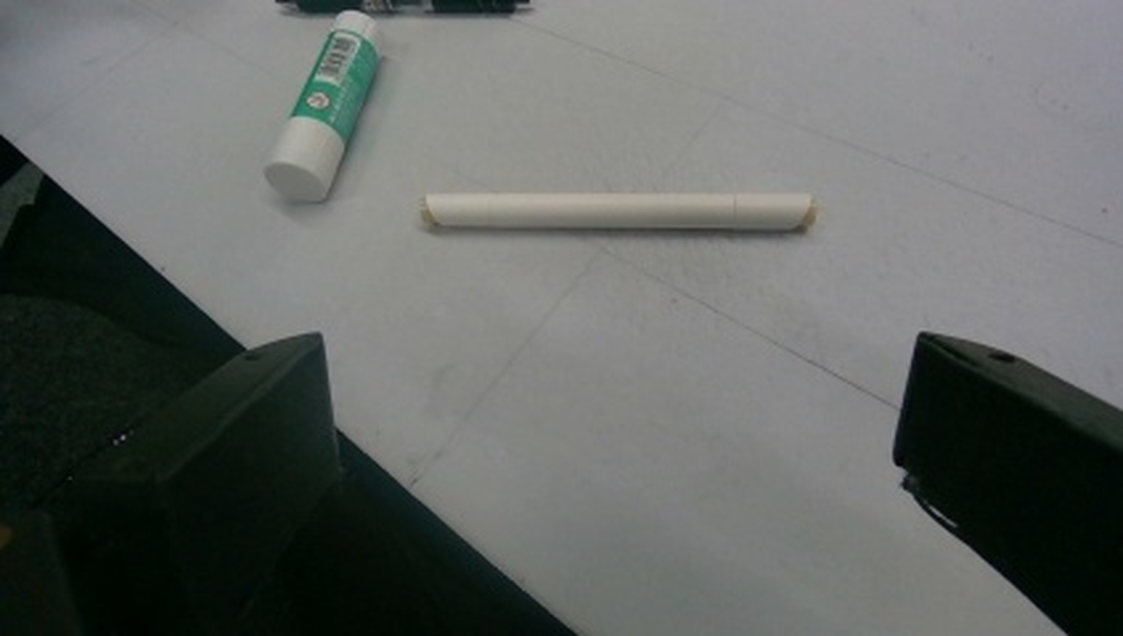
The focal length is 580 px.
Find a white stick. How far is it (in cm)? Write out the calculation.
Position in the image: (618, 210)
Endpoints: (422, 213), (814, 213)
Span in pixels = 814 - 422 = 392 px
True span: about 14.5 cm
Depth = focal length * true span / span in pixels = 580 * 14.5 / 392 = 21.5 cm
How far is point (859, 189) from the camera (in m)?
0.214
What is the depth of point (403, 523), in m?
0.184
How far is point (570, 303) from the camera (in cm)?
20.8
